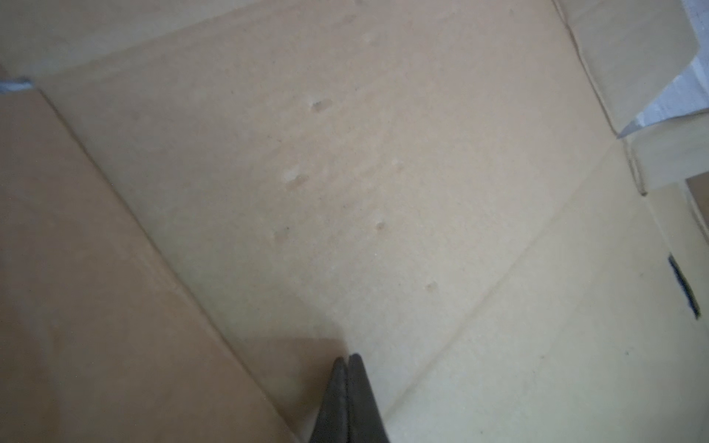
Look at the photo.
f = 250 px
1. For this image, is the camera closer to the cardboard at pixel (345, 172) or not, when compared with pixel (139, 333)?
Nope
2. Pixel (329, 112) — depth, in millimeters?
Approximately 110 mm.
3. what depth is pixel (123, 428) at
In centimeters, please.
It's 7.6 cm away.
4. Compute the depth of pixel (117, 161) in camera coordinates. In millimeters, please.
I'd say 82 mm.
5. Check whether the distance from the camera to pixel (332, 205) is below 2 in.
Nope
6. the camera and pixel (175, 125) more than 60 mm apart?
Yep
